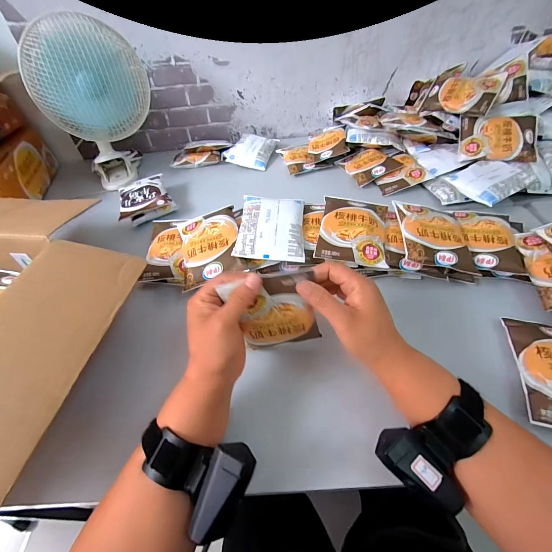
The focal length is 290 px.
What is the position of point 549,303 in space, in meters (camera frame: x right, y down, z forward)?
(0.350, 0.034, 0.377)

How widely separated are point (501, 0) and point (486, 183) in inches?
18.38

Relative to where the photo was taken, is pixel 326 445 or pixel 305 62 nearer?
pixel 326 445

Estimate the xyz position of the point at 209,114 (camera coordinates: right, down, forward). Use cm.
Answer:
(-17.9, -43.6, 76.4)

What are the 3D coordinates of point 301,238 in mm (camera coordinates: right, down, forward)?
(36, -55, 416)

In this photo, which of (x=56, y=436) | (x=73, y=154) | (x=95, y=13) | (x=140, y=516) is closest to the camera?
(x=140, y=516)

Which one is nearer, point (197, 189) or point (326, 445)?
point (326, 445)

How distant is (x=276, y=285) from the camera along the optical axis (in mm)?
298

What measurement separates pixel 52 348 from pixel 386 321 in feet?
1.088

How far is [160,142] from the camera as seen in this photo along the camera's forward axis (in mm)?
808

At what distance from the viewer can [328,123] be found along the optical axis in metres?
0.799

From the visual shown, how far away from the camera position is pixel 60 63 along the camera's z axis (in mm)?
513

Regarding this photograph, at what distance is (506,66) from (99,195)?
0.922 m

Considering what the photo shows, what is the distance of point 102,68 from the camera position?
53.9cm

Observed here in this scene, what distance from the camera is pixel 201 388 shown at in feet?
0.876

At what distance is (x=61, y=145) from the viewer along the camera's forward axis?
0.789 m

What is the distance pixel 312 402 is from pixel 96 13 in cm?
85.8

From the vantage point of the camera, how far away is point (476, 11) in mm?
635

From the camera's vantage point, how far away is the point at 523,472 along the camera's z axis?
0.763 feet

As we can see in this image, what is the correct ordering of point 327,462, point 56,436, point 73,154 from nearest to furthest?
1. point 327,462
2. point 56,436
3. point 73,154

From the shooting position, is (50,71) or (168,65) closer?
(50,71)

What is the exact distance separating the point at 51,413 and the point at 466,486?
1.204ft

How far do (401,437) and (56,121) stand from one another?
0.793 metres
